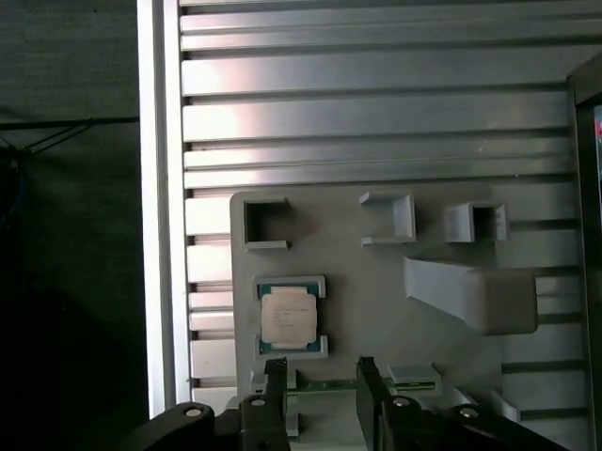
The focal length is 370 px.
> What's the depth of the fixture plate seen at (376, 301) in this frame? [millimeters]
307 millimeters.
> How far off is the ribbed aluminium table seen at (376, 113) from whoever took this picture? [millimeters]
317 millimeters.
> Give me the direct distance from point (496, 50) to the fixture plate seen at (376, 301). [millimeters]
239 millimeters.
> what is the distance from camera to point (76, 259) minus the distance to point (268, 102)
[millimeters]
831 millimeters.
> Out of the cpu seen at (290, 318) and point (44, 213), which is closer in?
The cpu seen at (290, 318).
